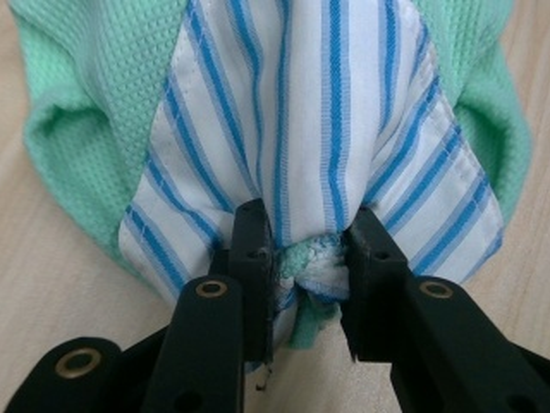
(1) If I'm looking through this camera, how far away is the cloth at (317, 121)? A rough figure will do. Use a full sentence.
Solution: The distance between the lens and the cloth at (317, 121) is 8 cm.
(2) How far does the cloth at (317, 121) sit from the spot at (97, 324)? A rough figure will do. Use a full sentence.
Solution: distance from the spot at (97, 324) to the cloth at (317, 121) is roughly 9 cm
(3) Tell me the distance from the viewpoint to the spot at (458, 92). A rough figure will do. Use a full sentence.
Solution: As far as I can tell, the spot at (458, 92) is 12 cm from the camera.
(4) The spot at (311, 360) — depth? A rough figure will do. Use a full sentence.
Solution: Measured from the camera, the spot at (311, 360) is 11 cm away.
